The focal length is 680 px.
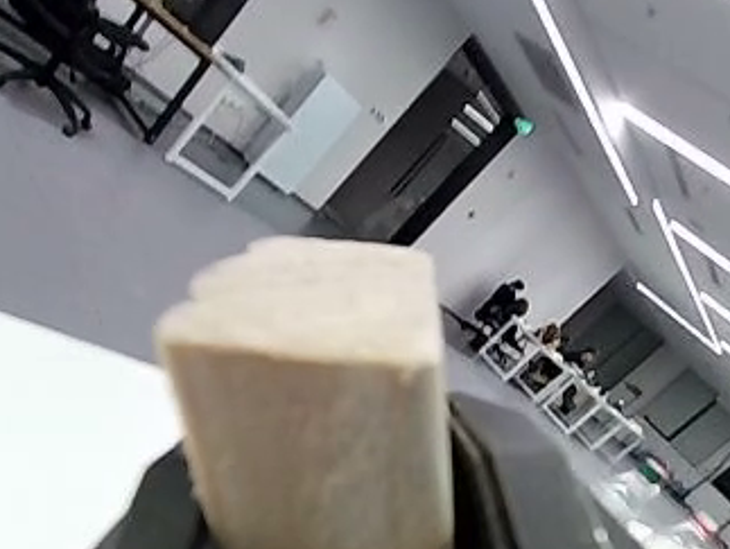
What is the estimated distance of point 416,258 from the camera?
8.0cm

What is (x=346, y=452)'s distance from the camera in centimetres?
6.0

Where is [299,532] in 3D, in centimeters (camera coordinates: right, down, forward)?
(-0.6, 2.5, 6.2)

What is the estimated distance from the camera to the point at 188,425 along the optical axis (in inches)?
2.39

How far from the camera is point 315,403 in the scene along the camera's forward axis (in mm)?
59

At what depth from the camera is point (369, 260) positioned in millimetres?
78

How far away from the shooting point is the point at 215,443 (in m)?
0.060

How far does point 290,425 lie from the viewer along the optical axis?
60 millimetres

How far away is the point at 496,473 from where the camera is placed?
0.223ft

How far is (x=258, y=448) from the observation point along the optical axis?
2.37 inches

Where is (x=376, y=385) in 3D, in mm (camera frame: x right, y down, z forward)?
(1, 10, 59)
